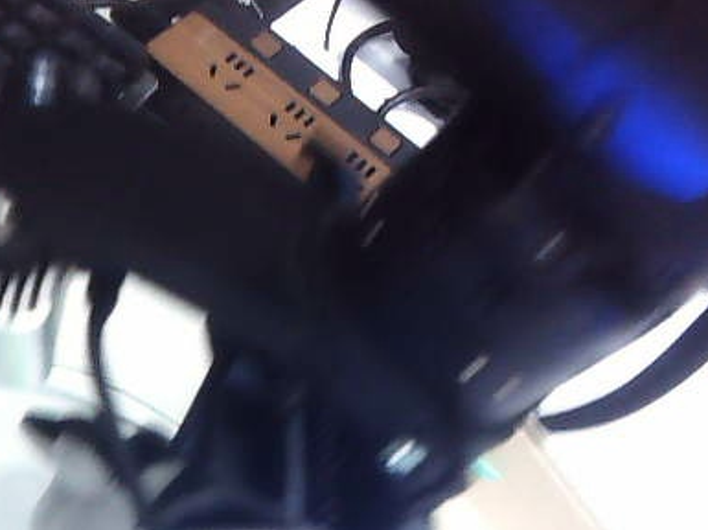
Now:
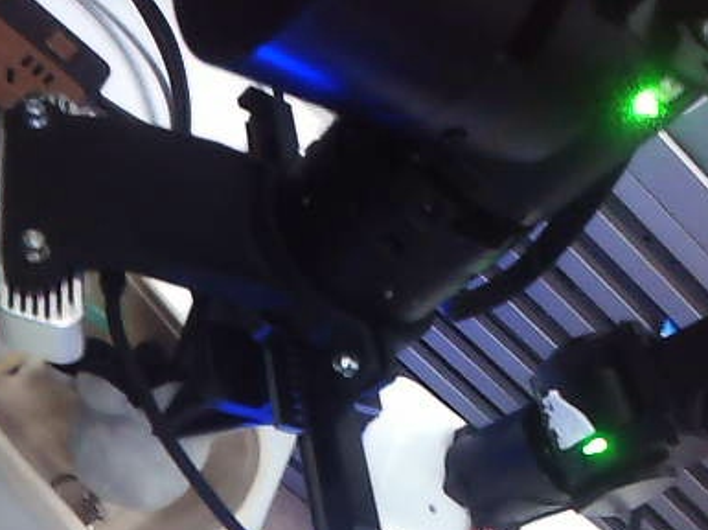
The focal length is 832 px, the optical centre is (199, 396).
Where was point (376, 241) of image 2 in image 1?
moved
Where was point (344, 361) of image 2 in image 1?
moved
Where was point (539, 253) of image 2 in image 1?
moved
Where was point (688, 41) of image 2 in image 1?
moved
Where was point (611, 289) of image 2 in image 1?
out of view
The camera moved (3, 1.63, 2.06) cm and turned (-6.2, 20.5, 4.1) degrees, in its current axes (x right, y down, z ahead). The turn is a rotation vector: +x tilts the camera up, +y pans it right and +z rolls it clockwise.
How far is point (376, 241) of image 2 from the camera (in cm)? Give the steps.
Same point in image 1: it moved, so can't triangulate
Depth by eye: about 20.7 cm
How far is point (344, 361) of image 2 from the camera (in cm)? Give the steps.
Same point in image 1: it moved, so can't triangulate
Depth by eye: about 23.2 cm
